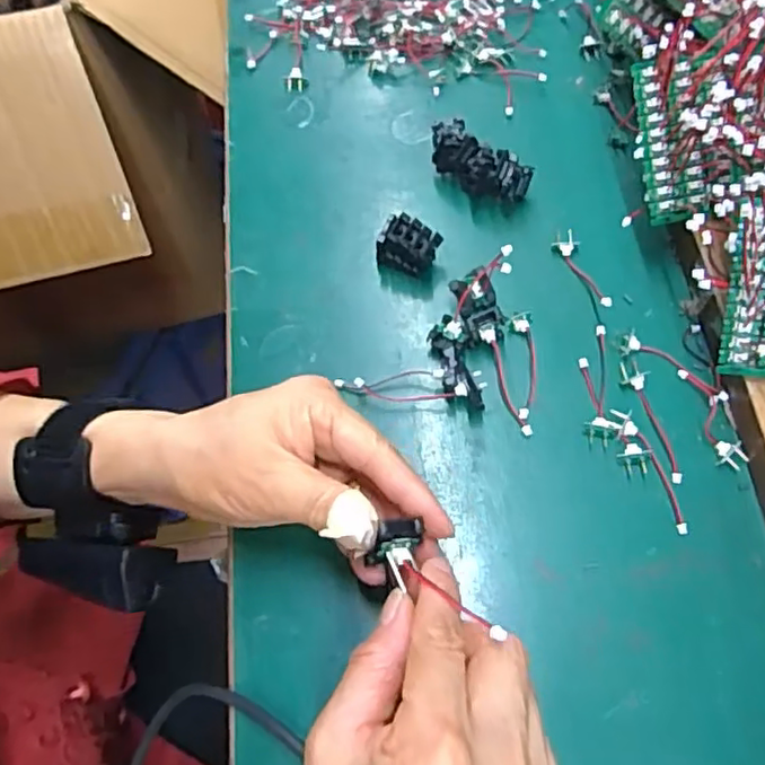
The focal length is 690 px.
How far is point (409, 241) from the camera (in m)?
0.376
